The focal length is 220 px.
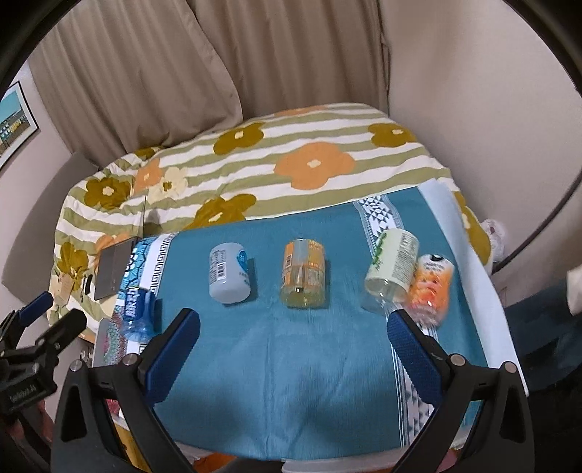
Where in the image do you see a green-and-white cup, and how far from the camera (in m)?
(391, 271), 0.254 m

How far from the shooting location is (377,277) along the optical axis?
25.9cm

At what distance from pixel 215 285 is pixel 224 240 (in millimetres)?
139

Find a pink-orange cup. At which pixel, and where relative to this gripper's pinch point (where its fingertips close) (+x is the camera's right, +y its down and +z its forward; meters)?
(430, 284), offset (0.172, 0.009, 0.108)

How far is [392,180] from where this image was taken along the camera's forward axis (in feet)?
2.133

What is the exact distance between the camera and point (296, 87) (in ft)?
3.642

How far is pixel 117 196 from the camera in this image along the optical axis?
0.955 m

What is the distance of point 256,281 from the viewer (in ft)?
1.160

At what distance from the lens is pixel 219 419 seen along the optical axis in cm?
23.4

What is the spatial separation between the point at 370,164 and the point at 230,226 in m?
0.560

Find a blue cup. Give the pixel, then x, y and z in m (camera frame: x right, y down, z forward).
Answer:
(136, 312), at (-0.256, 0.107, 0.292)

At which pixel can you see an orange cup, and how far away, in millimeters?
(302, 278), 278 millimeters

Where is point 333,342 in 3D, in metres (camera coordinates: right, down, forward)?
(0.057, 0.128, 0.279)

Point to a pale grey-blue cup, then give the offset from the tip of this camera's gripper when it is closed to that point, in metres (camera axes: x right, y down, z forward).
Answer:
(228,273), offset (-0.088, -0.001, 0.172)

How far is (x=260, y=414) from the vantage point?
0.235 meters

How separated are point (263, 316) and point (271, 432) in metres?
0.173

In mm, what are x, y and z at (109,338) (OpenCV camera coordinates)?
(-377, 189, 319)

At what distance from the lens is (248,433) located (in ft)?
0.718

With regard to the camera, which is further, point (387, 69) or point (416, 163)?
point (387, 69)

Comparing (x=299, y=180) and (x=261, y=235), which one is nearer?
(x=261, y=235)

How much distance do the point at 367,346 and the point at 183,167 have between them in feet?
3.615

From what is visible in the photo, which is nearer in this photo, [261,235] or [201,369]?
[201,369]
